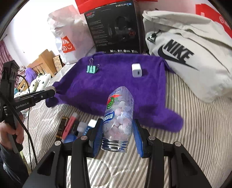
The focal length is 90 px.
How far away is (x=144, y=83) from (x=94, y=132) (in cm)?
18.3

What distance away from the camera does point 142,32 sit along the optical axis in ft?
0.854

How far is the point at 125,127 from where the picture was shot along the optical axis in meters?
0.099

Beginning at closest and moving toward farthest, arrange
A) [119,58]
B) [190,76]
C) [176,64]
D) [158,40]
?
[190,76] < [176,64] < [158,40] < [119,58]

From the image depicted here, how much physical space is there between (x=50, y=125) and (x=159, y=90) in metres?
0.321

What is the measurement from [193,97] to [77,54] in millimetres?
481

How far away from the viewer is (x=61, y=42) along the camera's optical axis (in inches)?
12.07

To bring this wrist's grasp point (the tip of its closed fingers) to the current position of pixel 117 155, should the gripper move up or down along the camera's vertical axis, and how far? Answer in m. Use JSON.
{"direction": "down", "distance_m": 0.070}

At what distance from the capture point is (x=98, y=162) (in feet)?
0.453

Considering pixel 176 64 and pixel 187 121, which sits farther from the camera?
pixel 176 64

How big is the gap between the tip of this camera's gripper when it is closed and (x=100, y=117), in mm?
80

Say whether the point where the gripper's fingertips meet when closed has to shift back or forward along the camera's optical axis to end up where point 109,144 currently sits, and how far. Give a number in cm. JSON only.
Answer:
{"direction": "back", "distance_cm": 3.7}

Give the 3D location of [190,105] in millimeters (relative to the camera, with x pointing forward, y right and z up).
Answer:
(164, 178, -17)

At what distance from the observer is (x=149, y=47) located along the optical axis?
0.889 ft

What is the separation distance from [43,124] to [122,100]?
0.298 metres

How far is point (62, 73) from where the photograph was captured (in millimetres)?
386

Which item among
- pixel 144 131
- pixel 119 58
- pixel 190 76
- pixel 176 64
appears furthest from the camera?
pixel 119 58

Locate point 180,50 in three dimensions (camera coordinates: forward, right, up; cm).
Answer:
(15.8, 15.6, 11.9)

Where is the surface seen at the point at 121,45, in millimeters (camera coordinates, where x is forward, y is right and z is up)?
(319, 14, 219)

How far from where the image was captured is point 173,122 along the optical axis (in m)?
0.132

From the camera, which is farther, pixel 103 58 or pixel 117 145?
pixel 103 58

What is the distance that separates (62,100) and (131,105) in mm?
226

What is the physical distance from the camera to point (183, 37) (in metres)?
0.142

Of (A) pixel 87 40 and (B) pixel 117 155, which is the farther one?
(A) pixel 87 40

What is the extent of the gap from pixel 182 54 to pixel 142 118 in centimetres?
18.6

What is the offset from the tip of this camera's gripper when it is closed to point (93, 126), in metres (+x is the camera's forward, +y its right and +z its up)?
(0.023, -0.046, -0.015)

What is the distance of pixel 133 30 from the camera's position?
248 millimetres
